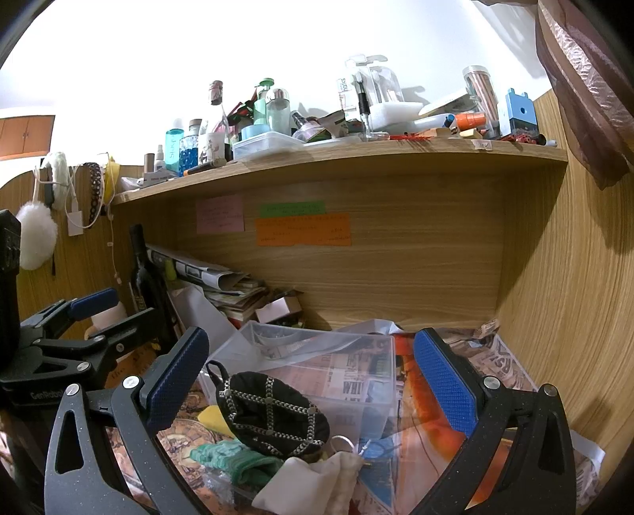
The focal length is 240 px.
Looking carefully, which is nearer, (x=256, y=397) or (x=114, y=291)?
(x=114, y=291)

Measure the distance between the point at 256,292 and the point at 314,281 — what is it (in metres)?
0.123

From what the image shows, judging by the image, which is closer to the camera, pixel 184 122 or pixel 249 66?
pixel 249 66

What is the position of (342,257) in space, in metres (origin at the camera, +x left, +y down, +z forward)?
(-0.062, -0.010, 0.485)

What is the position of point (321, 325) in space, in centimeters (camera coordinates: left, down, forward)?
(-2.3, 14.0, 53.3)

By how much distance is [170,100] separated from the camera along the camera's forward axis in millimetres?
505

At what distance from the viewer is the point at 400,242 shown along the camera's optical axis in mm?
442

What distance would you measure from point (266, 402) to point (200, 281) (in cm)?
29.5

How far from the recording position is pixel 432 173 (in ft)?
1.199

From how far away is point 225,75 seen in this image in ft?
1.467

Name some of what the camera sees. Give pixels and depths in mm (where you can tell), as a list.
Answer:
- pouch (274, 416): 237 mm
- wooden wall (575, 317)

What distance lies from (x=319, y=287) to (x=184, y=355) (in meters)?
0.437

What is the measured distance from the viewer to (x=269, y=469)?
0.547ft

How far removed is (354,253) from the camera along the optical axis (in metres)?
0.475

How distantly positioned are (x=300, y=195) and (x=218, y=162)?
0.730 ft

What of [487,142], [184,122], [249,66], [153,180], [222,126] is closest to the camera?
[487,142]

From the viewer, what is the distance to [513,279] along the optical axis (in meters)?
0.323

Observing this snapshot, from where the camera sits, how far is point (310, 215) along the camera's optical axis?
0.483 m
